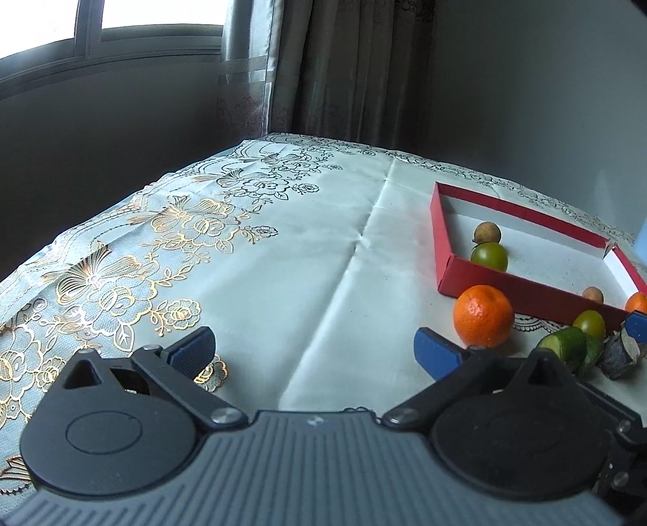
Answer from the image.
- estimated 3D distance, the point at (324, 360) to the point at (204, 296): 9.2 centimetres
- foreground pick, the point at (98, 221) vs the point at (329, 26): the point at (98, 221)
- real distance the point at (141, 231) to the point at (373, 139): 88.4 centimetres
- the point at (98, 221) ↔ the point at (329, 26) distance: 68.0 centimetres
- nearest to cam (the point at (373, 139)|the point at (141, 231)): the point at (141, 231)
